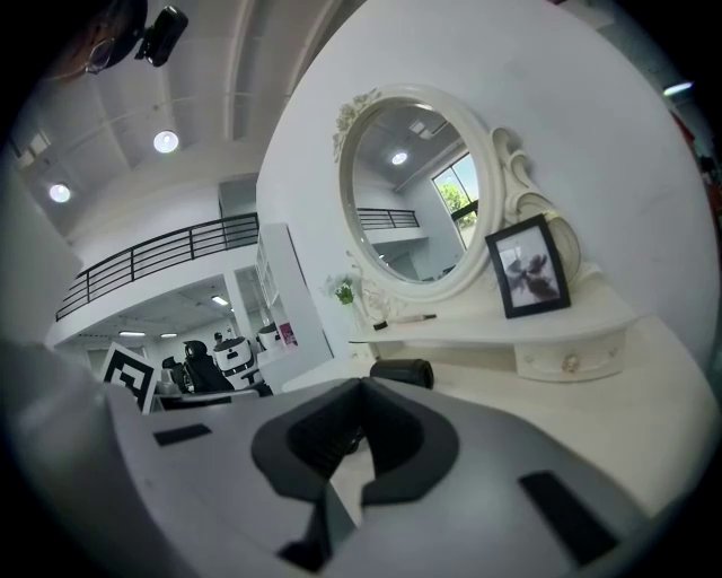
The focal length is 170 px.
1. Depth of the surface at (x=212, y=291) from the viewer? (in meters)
3.424 meters
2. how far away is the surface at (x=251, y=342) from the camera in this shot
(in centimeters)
271.7 centimeters
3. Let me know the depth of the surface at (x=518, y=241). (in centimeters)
22.5 centimeters
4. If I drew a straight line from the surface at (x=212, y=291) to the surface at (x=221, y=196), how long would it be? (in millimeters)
2400 millimeters
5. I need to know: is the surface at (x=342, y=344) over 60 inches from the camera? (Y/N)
N
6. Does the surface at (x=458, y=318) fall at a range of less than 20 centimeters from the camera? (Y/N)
N
